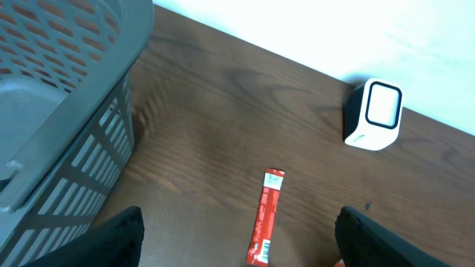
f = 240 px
Operator: Looking at this frame, should the TCP go left to align with the white barcode scanner?
Robot: no
Operator: Gripper needs to face the basket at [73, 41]. What's the shift across and up/down?
Robot: It needs 173 mm to the left and 50 mm up.
Operator: Is the gripper going to be short of the basket even after moving 130 mm in the direction it points?
Robot: yes
Operator: Suppose you drive the end effector forward by 210 mm. Would you still come up short of the white barcode scanner?
Robot: yes
